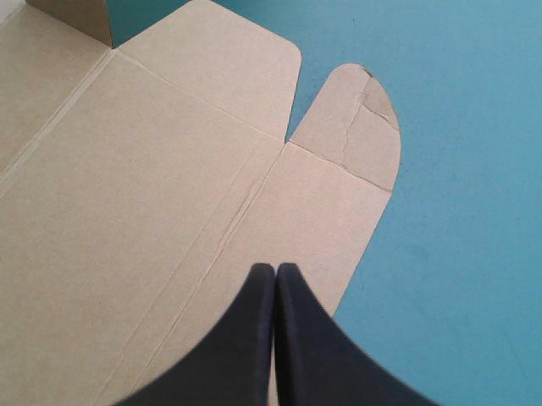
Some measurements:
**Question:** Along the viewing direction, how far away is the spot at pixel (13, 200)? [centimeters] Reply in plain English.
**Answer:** As far as I can tell, the spot at pixel (13, 200) is 32.3 cm from the camera.

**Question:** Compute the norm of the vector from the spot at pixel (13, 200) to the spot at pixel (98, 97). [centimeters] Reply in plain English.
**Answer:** Going straight from the spot at pixel (13, 200) to the spot at pixel (98, 97) covers 10.6 cm.

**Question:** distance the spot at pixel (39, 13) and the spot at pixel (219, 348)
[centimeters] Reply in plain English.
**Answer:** The Euclidean distance from the spot at pixel (39, 13) to the spot at pixel (219, 348) measures 41.7 cm.

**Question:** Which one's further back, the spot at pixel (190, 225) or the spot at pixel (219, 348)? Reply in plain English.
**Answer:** Comparing how far the spot at pixel (190, 225) and the spot at pixel (219, 348) are from the camera, the farther is the spot at pixel (190, 225).

